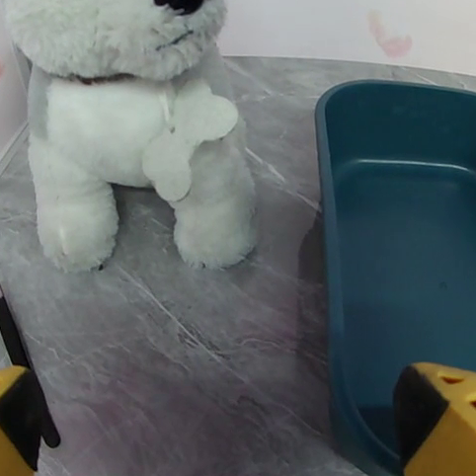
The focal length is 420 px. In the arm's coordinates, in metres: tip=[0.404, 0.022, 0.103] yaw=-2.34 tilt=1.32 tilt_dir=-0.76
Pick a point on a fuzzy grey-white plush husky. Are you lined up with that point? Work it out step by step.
Fuzzy grey-white plush husky: pixel (123, 59)
Spot straight below the gripper: (235, 461)
Gap right in the picture ~ -0.036 m
Gap up in the picture ~ 0.107 m
Picture right, in the arm's axes = (cos(yaw), sin(yaw)) = (cos(-2.34), sin(-2.34)) = (-0.696, -0.718)
Picture up, in the arm's axes = (-sin(yaw), cos(yaw)) = (0.718, -0.696)
Move = gap right * picture right + gap up * picture up = -0.036 * (-0.696, -0.718) + 0.107 * (0.718, -0.696) = (0.102, -0.049) m
Target = tip + move = (0.404, 0.022) + (0.102, -0.049) = (0.506, -0.027) m
Length of the move = sqrt(0.102**2 + (-0.049)**2) = 0.113 m
Lined up (within 0.02 m)? 0.113 >= 0.02, so no
